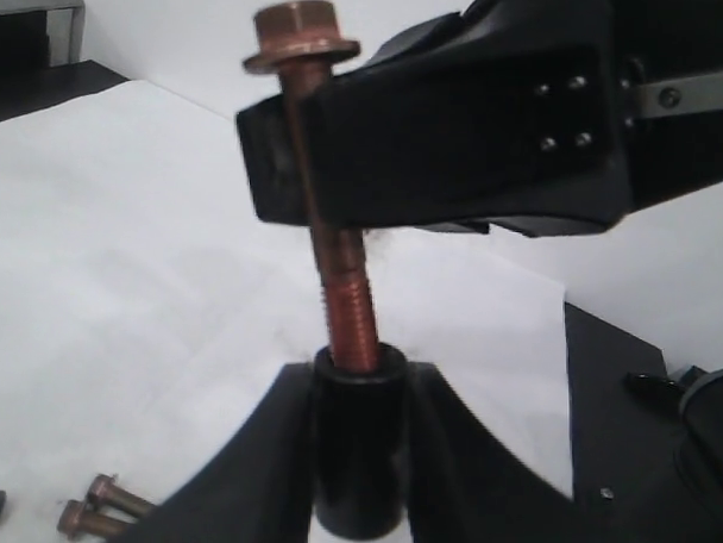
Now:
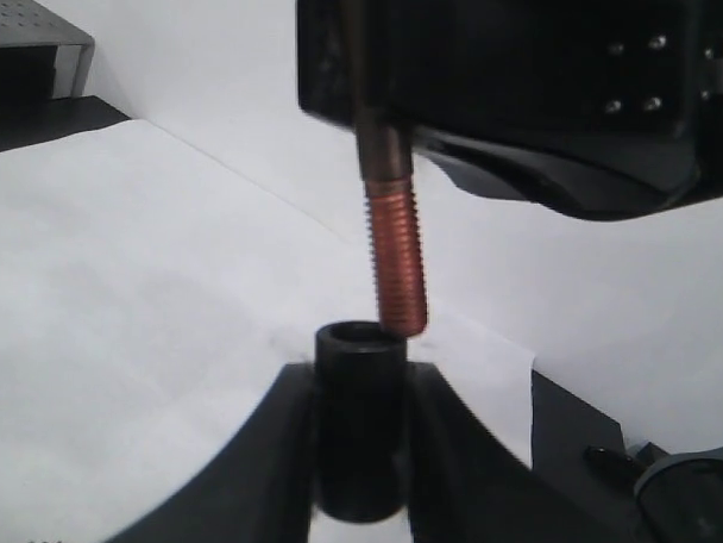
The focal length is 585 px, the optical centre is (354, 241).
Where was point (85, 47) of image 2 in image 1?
[75, 10]
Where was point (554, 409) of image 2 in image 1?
[590, 338]
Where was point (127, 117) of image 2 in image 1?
[126, 79]
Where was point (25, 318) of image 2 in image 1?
[35, 283]
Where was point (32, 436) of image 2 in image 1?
[50, 397]
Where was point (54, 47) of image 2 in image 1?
[42, 12]
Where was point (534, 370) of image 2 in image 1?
[567, 303]
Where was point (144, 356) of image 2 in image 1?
[160, 313]
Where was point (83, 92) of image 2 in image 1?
[80, 57]
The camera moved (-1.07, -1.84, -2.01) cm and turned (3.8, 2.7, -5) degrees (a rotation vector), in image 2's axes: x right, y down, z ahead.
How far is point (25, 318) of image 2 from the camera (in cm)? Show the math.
In image 1: (35, 283)
Lens distortion: small
Corrected for the turn = (35, 283) rotated by (-3.8, -2.7, 5) degrees = (-8, 294)
Parallax in x = -8 - 25 = -33 px
Pixels from centre = -8 - 354 = -362 px
Depth = (focal length * move right - pixels from centre * move ahead) / parallax = (585 * (-1.07) - (-362) * (-2.01)) / (-33) = (-625.95 - 727.62) / (-33) = -1353.57 / (-33) = 41.0 cm
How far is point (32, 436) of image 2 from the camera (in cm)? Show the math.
In image 1: (50, 397)
Lens distortion: small
Corrected for the turn = (50, 397) rotated by (-3.8, -2.7, 5) degrees = (-7, 414)
Parallax in x = -7 - 32 = -39 px
Pixels from centre = -7 - 354 = -361 px
Depth = (focal length * move right - pixels from centre * move ahead) / parallax = (585 * (-1.07) - (-361) * (-2.01)) / (-39) = (-625.95 - 725.61) / (-39) = -1351.56 / (-39) = 34.7 cm
